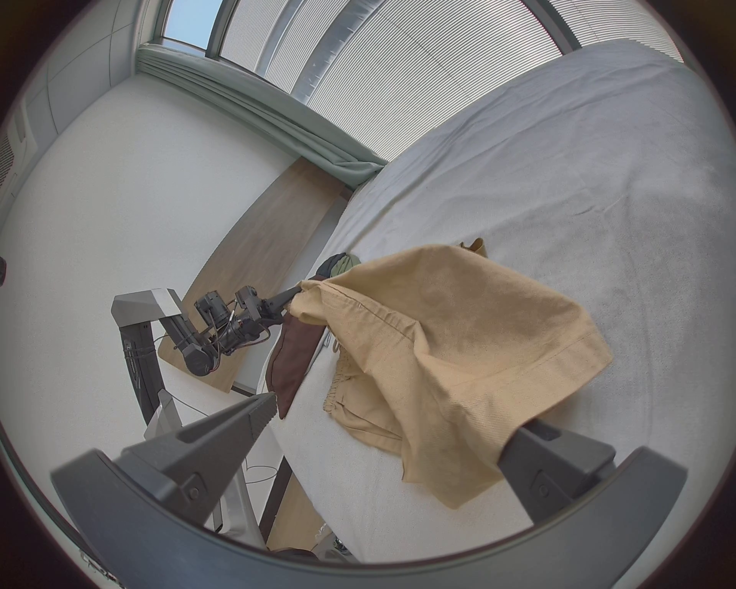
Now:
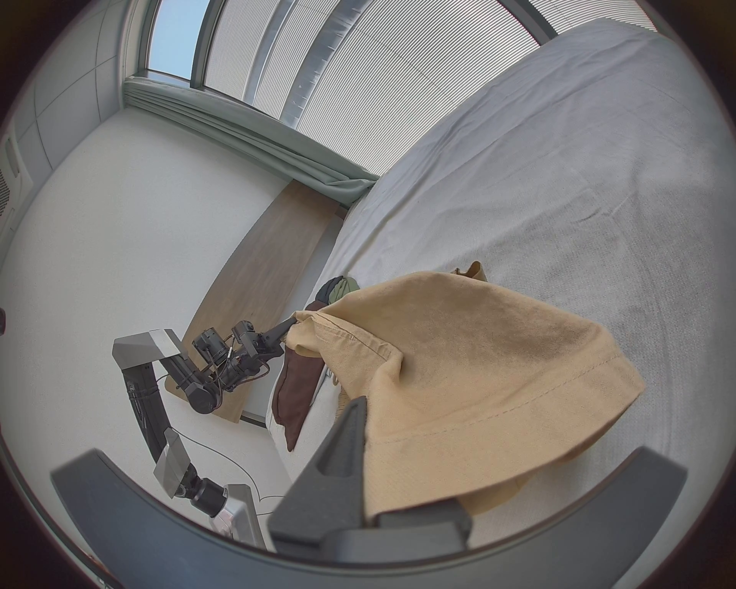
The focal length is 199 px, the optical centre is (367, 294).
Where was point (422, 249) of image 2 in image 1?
[427, 230]
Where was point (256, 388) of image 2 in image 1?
[249, 358]
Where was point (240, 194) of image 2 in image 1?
[246, 166]
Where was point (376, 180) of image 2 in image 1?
[385, 164]
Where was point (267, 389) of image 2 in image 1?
[261, 359]
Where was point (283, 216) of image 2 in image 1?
[288, 192]
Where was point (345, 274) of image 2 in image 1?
[348, 251]
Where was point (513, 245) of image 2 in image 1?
[513, 231]
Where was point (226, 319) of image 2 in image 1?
[225, 288]
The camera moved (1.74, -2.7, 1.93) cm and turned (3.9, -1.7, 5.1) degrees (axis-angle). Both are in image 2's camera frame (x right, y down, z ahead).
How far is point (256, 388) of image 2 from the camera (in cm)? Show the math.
In image 1: (249, 358)
Lens distortion: too large to triangulate
Estimated depth: about 83.6 cm
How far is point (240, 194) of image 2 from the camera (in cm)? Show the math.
In image 1: (246, 166)
Lens distortion: too large to triangulate
Estimated depth: about 107.4 cm
